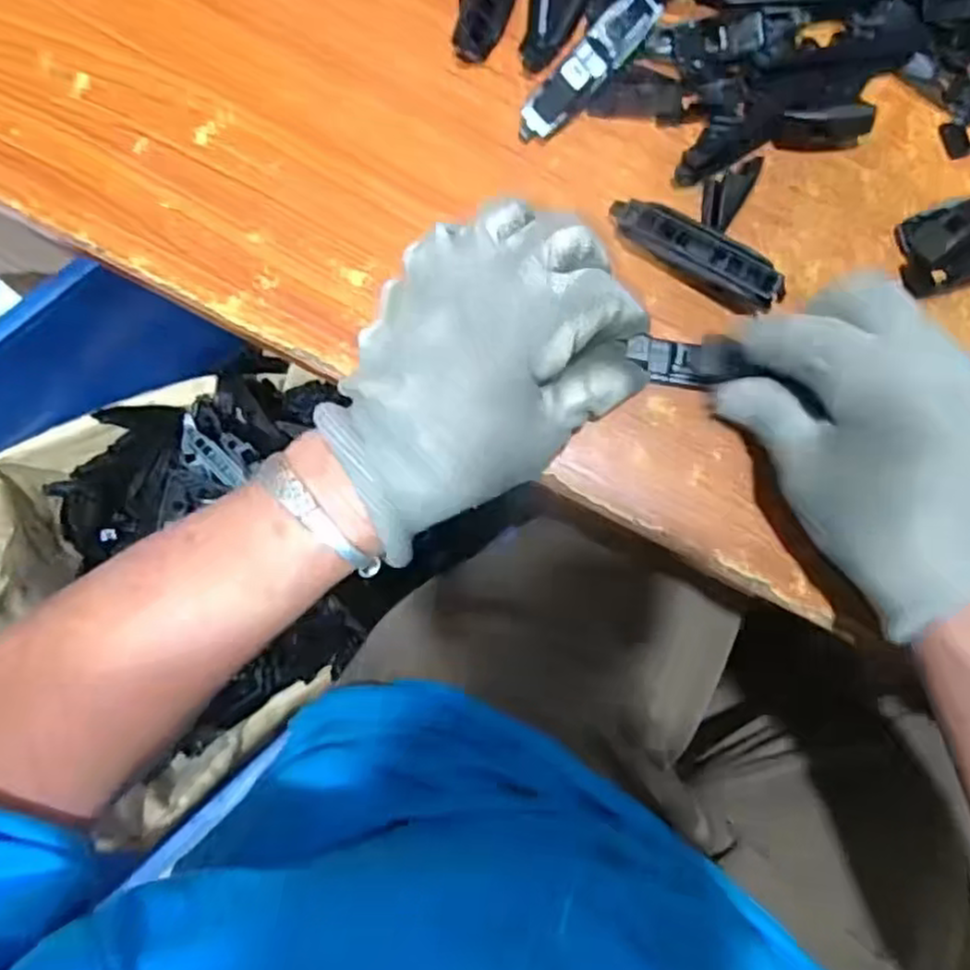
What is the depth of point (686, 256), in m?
0.31
